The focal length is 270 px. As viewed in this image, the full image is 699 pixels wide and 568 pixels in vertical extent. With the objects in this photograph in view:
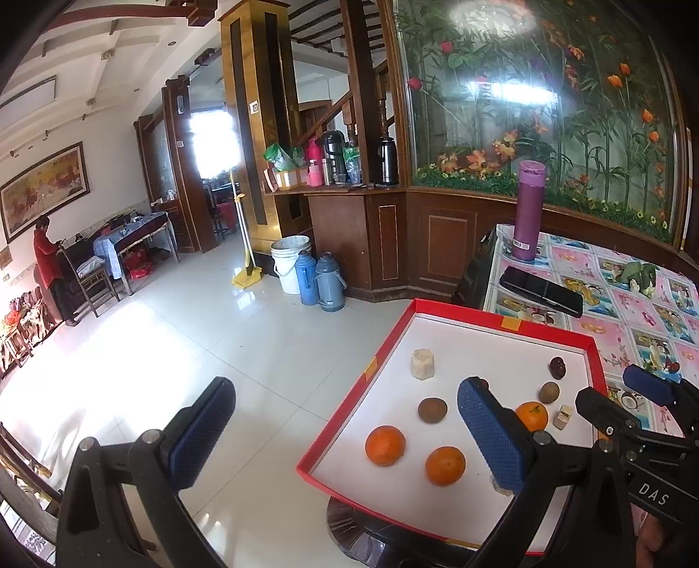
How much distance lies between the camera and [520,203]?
463 millimetres

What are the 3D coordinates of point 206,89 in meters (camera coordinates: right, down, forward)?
(-2.212, -3.364, 2.836)

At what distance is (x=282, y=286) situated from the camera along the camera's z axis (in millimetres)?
2026

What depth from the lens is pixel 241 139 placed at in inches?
67.41

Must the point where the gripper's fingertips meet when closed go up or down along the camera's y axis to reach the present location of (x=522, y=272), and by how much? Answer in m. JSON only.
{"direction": "up", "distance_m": 0.090}

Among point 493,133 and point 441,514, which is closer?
point 441,514

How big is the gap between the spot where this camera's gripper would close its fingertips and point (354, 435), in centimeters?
12.7

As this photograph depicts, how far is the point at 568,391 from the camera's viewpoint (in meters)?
0.21

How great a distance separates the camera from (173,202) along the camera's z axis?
3.02m

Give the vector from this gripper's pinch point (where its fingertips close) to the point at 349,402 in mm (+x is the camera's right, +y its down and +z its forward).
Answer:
(4, 58, 103)

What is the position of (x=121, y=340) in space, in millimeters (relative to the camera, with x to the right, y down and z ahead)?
(-1931, 339, 1703)

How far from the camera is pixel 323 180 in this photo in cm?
167.0

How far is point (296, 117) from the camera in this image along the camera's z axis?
177.8 cm

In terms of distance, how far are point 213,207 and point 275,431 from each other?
332.5 centimetres

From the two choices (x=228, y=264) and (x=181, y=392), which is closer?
(x=181, y=392)

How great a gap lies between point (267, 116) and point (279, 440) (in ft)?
6.77

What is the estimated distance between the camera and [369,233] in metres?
1.54

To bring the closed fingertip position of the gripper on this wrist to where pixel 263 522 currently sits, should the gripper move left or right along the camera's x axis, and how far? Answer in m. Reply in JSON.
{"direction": "left", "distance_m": 0.292}

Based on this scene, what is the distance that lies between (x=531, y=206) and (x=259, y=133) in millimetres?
1886

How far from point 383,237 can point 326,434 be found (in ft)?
4.84

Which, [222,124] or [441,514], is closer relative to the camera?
[441,514]

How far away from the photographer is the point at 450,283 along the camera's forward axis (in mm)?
1575

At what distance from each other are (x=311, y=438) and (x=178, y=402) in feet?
2.60

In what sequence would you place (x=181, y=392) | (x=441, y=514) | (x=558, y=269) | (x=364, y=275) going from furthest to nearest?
(x=364, y=275)
(x=181, y=392)
(x=558, y=269)
(x=441, y=514)

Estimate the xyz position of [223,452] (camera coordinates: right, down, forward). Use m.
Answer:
(-0.531, 0.657, 0.944)

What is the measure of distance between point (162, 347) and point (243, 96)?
6.561 feet

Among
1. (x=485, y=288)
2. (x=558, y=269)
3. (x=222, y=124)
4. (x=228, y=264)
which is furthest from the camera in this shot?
(x=222, y=124)
